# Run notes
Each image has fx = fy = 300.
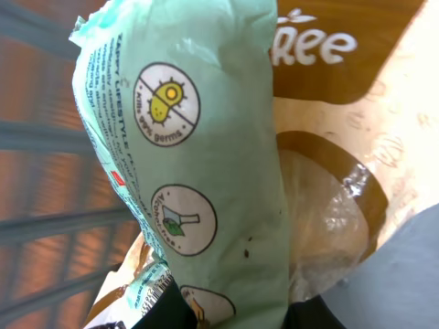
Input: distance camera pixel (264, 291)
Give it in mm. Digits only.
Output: 68
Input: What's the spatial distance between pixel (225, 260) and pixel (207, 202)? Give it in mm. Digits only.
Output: 14
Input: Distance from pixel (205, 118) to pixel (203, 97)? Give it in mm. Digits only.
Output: 5
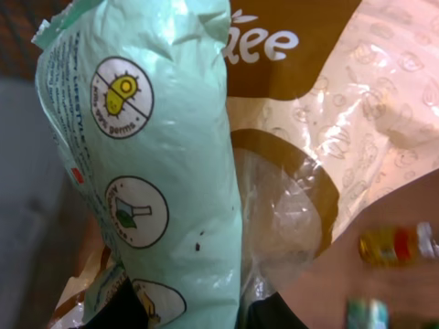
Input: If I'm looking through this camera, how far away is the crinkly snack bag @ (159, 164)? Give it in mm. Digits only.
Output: 60
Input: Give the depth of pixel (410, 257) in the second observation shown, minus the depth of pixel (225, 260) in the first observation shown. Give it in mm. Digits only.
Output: 362
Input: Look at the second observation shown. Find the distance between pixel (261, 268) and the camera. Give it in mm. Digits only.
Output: 83
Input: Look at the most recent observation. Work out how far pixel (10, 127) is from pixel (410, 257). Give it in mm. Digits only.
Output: 614
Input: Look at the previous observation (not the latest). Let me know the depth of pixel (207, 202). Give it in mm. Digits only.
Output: 67
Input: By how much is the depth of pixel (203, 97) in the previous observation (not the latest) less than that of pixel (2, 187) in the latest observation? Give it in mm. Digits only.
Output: 337
